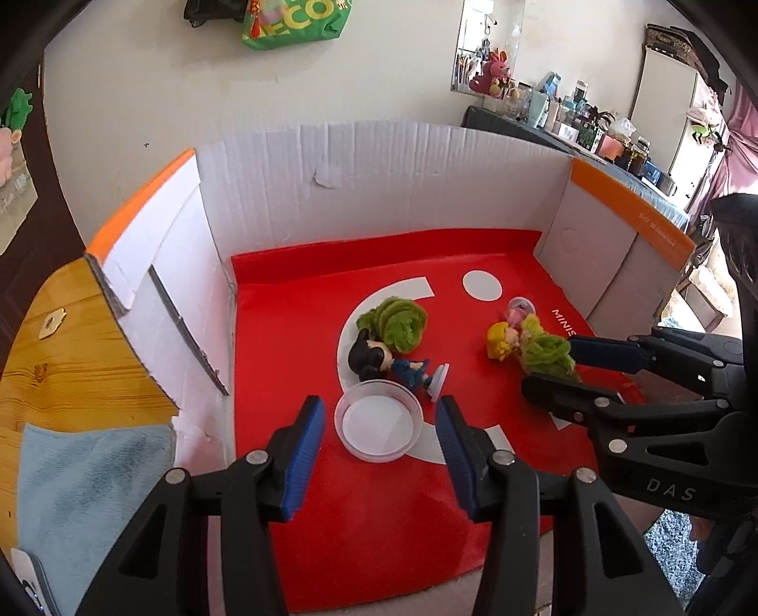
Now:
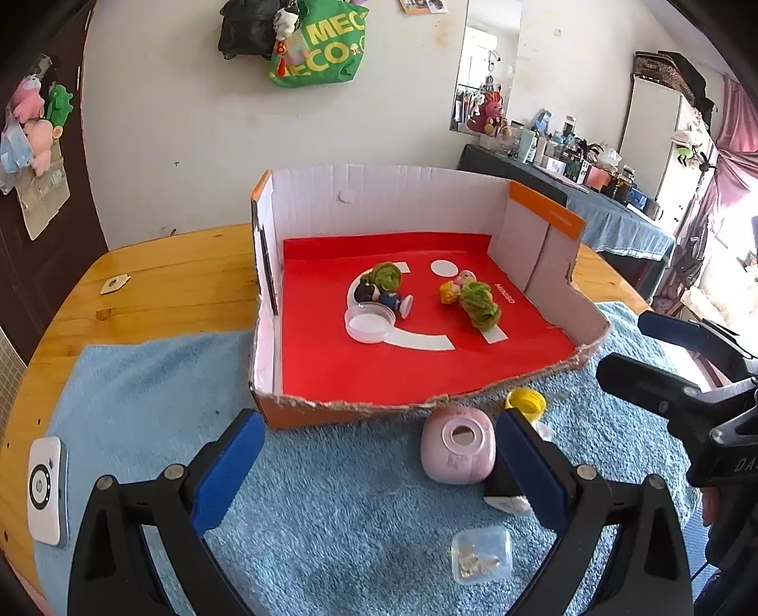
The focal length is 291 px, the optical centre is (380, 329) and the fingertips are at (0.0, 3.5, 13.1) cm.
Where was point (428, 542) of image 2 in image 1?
out of view
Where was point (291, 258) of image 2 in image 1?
[246, 282]
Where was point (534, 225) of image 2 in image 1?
[611, 229]
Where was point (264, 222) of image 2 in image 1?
[164, 256]
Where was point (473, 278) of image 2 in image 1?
[536, 317]
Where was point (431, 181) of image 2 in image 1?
[464, 150]
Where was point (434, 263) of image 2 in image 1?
[466, 276]
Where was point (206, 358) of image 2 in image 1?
[139, 478]
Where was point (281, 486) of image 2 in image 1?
out of view
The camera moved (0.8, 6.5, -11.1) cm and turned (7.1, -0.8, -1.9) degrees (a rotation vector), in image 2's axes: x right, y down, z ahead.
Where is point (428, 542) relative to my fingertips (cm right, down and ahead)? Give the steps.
Same point in image 1: out of view, so can't triangulate
Depth by eye ≈ 12.8 cm
Right of the camera ≈ 2.7 cm
Down from the camera ≈ 11.8 cm
From the fingertips = (right, down, depth) − fingertips = (2.7, 11.8, 12.8) − (0.0, 3.5, 13.1) = (2.7, 8.3, -0.3) cm
Is that point where the fingertips would close? no
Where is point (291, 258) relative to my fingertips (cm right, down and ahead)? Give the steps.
Same point in image 1: (246, 282)
Lens distortion: small
Without the rotation = (246, 282) rotated by (-7.1, 0.8, 1.9) degrees = (254, 314)
Parallax in y = 314 − 258 = 56 px
Pixels from centre = 314 − 329 = -15 px
Depth = (focal length × move down − pixels from centre × move ahead) ÷ parallax = (291 × 6.5 − (-15) × (-11.1)) ÷ 56 = (1891.5 − 166.5) ÷ 56 = 1725 ÷ 56 = 30.8 cm
Right of the camera ≈ -9.9 cm
Down from the camera ≈ -7.9 cm
From the fingertips = (right, down, depth) − fingertips = (-9.9, -7.9, 30.8) − (0.0, 3.5, 13.1) = (-9.9, -11.4, 17.7) cm
Is that point where the fingertips would close? no
